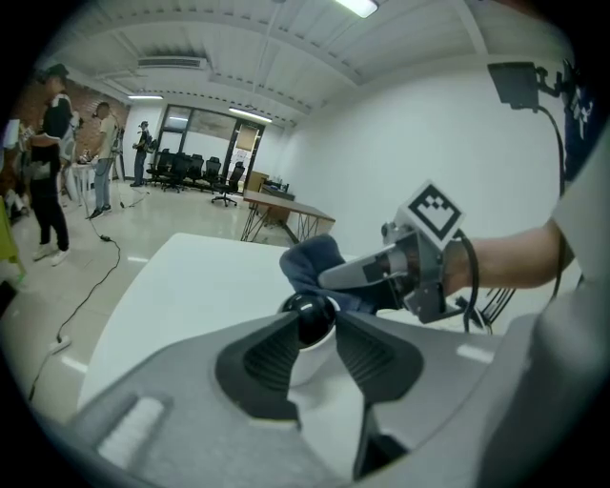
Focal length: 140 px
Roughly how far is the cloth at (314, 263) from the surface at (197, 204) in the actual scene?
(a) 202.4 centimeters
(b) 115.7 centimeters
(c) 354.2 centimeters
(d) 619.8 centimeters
c
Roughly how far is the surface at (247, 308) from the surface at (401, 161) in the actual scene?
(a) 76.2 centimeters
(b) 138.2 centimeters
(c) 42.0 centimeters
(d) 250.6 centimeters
b
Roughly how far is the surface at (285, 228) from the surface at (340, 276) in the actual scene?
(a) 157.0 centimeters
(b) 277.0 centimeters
b
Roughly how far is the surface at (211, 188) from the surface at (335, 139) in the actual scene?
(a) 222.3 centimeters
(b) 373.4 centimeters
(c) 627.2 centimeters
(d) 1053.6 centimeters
b
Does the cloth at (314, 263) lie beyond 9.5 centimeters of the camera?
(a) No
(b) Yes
b
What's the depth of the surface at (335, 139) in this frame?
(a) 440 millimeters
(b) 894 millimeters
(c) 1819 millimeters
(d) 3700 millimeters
c
